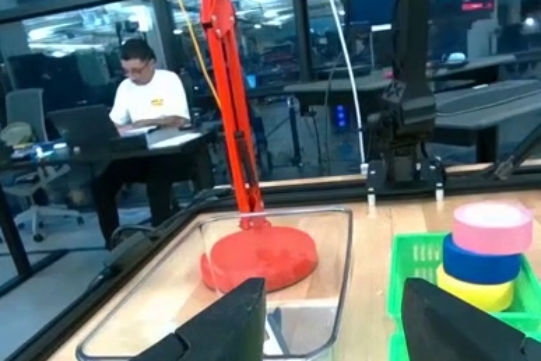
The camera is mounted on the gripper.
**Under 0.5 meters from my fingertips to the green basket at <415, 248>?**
Yes

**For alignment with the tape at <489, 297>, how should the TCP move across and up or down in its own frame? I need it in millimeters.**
right by 152, then down by 131

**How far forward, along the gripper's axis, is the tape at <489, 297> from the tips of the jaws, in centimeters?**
23.0

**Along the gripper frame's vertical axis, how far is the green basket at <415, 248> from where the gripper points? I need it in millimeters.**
down by 133

